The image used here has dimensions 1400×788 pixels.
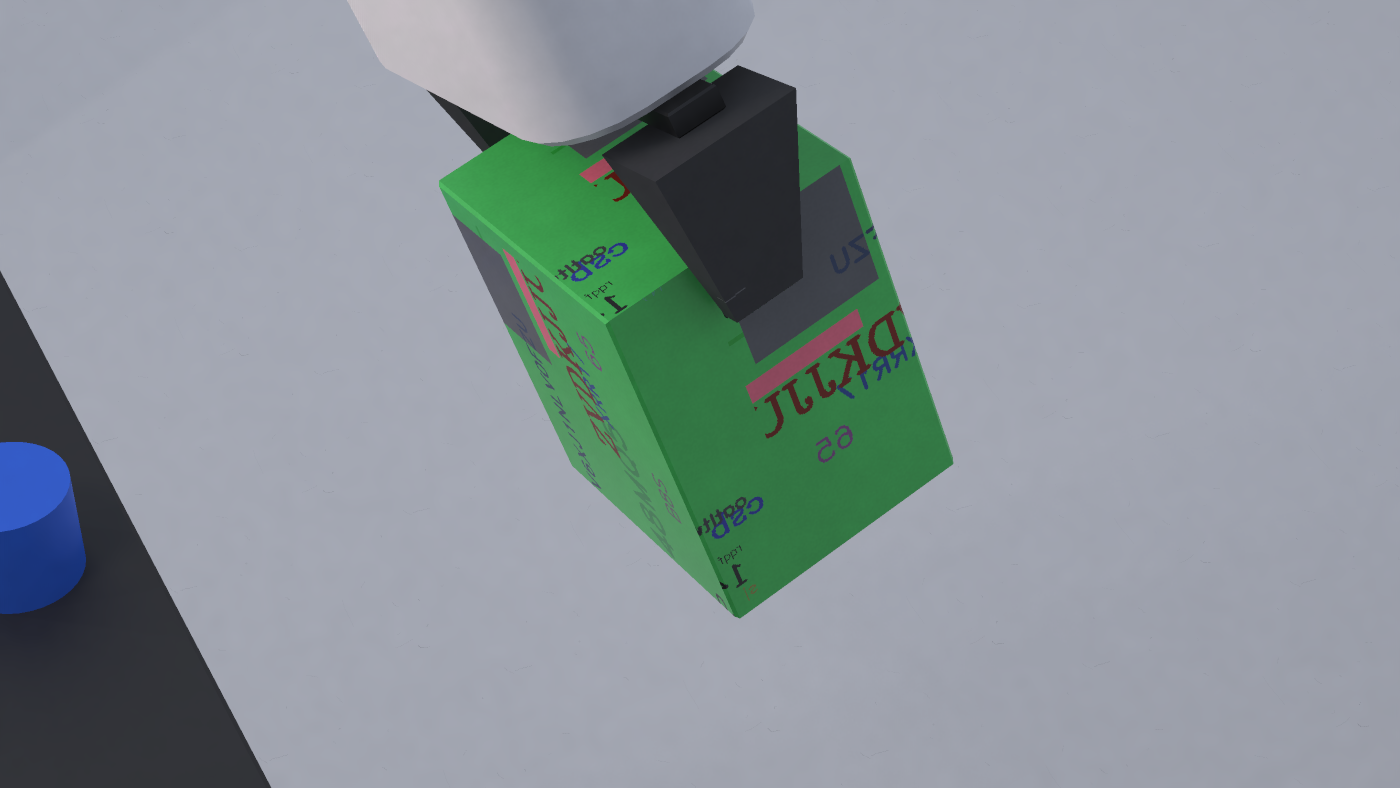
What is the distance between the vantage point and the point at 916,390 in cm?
60.4

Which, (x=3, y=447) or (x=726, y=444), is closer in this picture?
(x=726, y=444)

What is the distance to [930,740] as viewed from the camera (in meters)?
2.17

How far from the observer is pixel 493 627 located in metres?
2.26

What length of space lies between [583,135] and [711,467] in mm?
93

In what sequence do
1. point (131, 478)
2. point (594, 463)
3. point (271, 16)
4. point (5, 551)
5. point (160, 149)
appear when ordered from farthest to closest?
point (271, 16) > point (160, 149) > point (131, 478) > point (5, 551) > point (594, 463)

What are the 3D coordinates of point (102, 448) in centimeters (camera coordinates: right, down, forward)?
(-55.8, 5.1, 243.2)

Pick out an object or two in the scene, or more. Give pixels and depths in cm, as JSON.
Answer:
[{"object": "box", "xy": [700, 386], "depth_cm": 56.8}]

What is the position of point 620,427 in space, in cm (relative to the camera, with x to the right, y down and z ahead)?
(-1.8, 0.8, 59.1)

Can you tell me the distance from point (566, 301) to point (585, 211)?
0.080 ft

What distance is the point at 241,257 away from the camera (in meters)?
2.66

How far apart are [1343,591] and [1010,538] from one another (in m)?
0.30

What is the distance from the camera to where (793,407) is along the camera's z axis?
0.59m

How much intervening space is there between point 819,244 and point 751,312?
0.03 m

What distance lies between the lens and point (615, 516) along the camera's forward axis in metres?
2.37

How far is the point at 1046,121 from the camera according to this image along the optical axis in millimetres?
2862

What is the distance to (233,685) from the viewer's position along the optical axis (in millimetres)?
2205

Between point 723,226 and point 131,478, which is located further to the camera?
point 131,478
